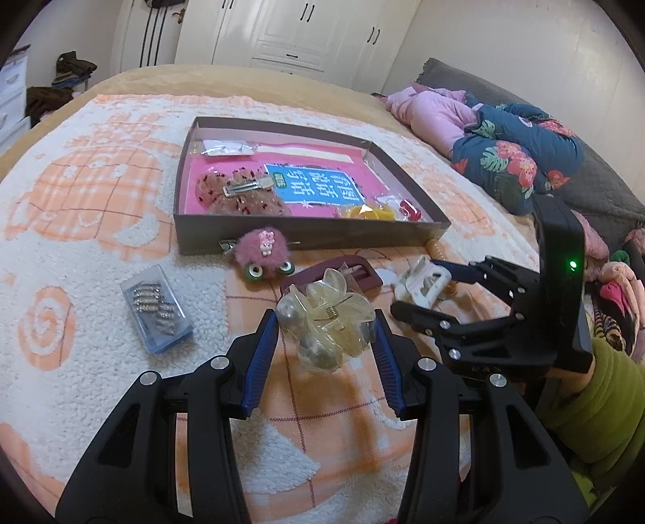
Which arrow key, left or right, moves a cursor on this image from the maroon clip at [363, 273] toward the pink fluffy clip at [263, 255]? Left.
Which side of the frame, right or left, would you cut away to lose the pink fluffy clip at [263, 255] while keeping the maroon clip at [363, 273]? Left.
